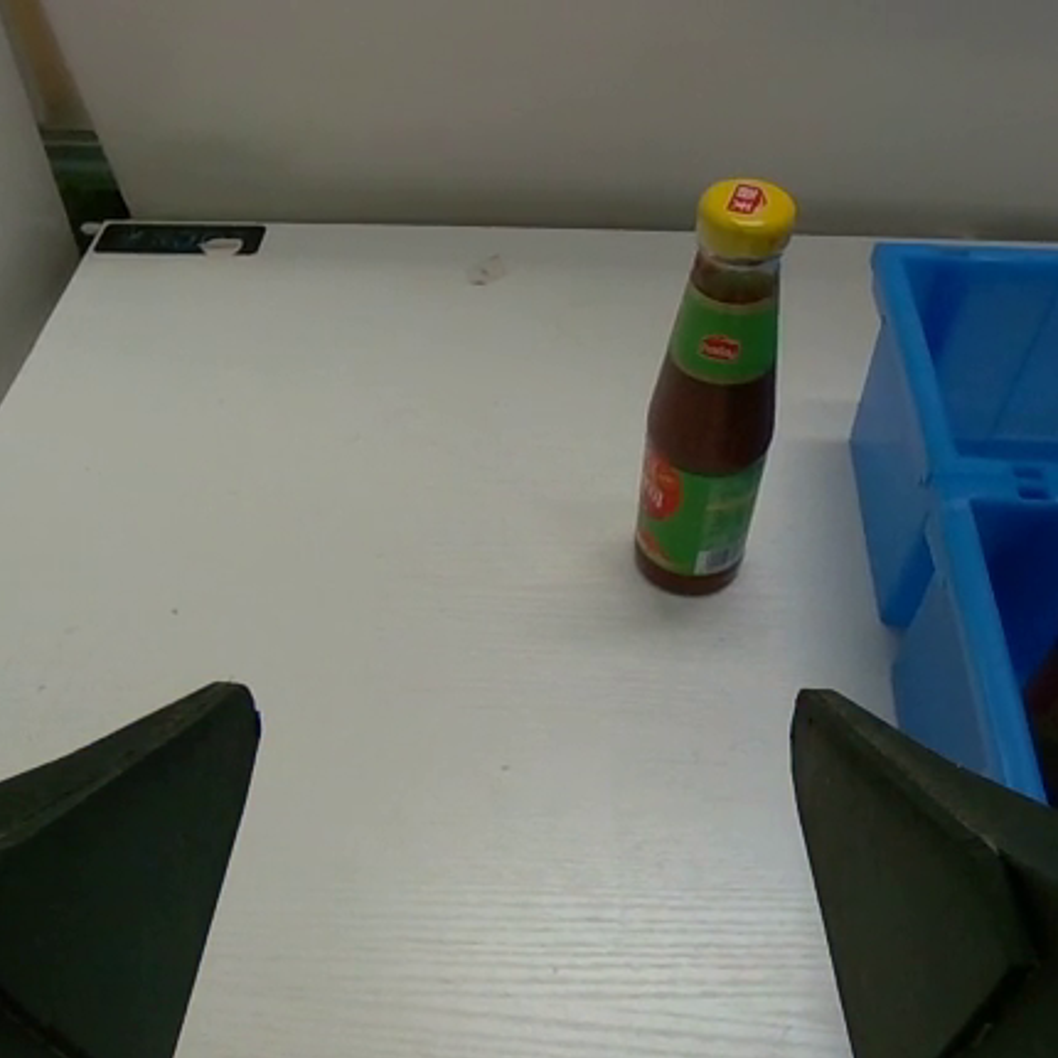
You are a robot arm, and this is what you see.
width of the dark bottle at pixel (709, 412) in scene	45 mm
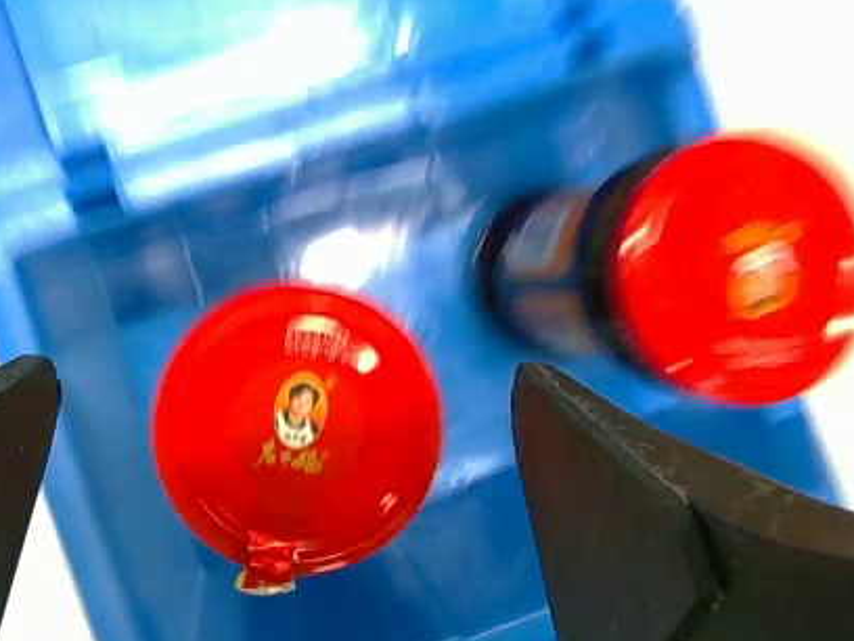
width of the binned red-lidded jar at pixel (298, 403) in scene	66 mm
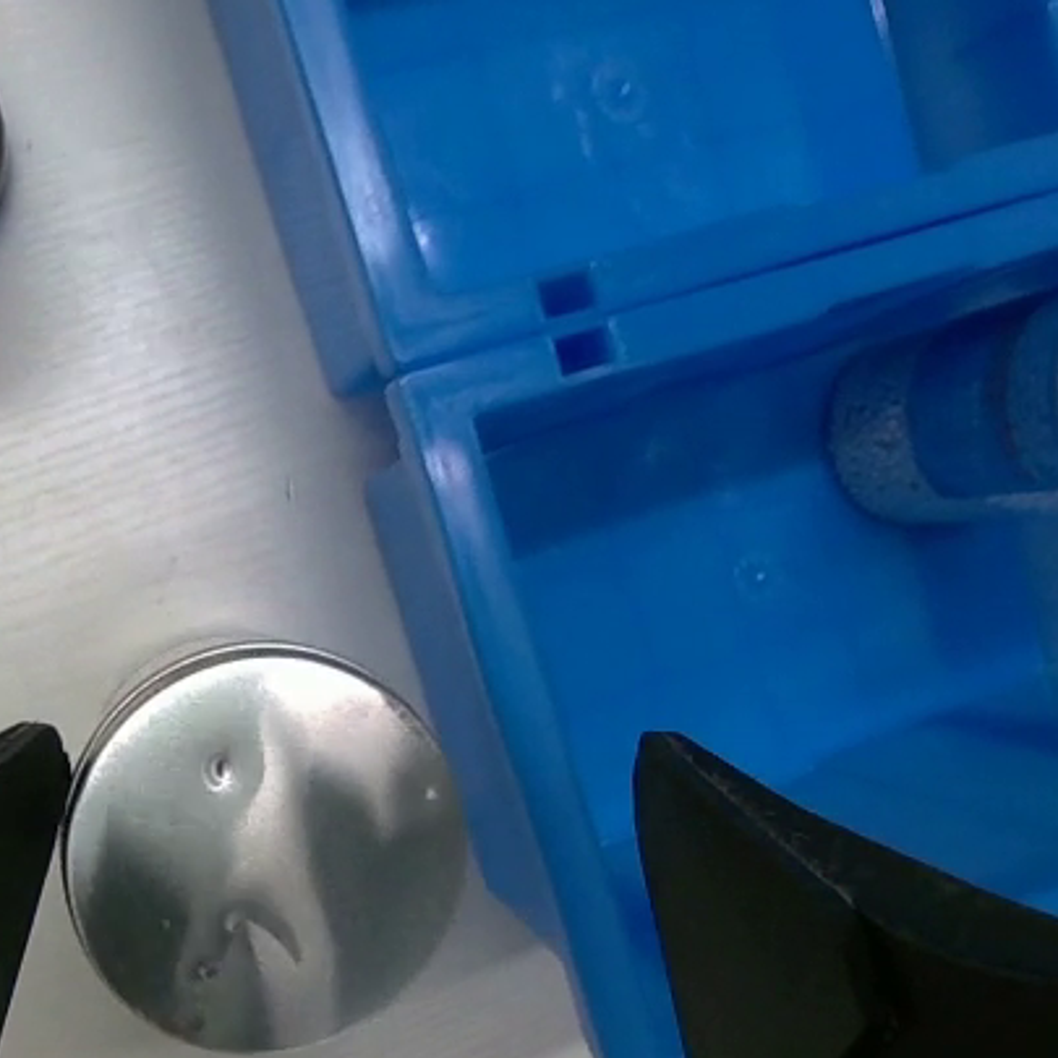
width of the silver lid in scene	55 mm
